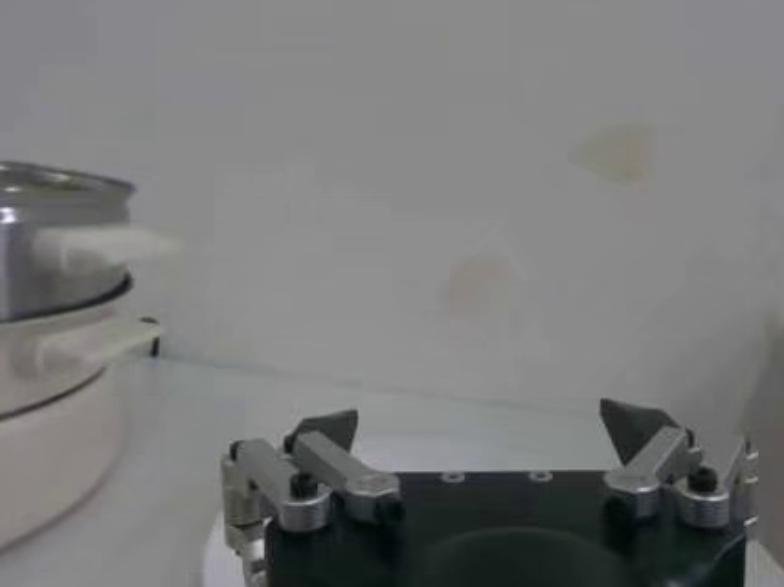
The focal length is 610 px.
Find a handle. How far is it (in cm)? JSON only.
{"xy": [79, 250], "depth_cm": 33.7}
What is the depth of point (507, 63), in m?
0.68
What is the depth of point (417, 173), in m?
0.69
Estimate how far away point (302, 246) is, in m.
0.70
